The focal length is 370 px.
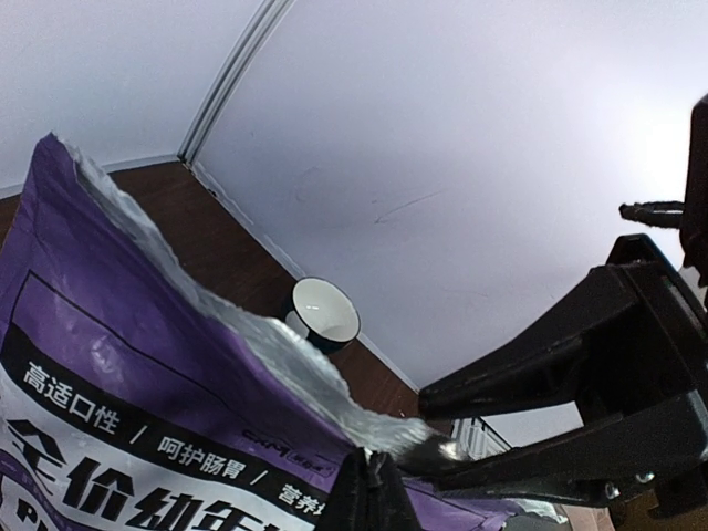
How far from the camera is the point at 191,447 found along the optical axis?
111mm

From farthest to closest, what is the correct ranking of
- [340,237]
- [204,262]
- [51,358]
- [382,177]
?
[340,237], [382,177], [204,262], [51,358]

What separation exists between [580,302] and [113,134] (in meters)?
0.633

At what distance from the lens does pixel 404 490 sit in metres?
0.072

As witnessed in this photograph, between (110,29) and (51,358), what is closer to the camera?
(51,358)

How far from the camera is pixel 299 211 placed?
0.647 meters

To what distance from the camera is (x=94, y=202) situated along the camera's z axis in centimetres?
8.2

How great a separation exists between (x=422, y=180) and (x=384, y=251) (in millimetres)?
134

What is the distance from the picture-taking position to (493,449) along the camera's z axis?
0.637 m

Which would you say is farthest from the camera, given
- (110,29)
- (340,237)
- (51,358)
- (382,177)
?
(340,237)

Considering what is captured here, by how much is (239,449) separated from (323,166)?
546 mm

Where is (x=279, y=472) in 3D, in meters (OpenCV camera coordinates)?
(-0.031, 0.073, 0.123)

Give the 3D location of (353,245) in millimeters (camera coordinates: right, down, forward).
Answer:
(-17, -54, 632)

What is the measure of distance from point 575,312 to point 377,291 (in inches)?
21.52

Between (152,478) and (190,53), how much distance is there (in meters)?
0.601

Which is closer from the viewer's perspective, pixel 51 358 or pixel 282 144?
pixel 51 358

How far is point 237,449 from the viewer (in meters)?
0.116

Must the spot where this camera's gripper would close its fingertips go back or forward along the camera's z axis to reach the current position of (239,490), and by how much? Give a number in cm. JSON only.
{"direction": "forward", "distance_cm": 3.0}

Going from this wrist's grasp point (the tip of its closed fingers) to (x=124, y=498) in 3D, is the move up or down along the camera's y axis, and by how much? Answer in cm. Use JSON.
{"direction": "down", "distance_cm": 2.9}

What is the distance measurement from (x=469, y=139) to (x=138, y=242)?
513 mm

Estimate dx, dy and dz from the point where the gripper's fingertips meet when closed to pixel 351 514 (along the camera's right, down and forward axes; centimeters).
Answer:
(-0.4, -0.6, -3.0)

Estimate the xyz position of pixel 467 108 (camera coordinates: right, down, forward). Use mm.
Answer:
(153, -247, 496)

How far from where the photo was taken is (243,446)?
0.379 ft

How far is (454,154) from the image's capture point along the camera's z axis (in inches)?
20.73

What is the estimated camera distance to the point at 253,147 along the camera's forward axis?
0.633m

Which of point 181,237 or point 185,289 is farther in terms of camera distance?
point 181,237

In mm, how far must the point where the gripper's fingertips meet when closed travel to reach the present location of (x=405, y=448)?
13
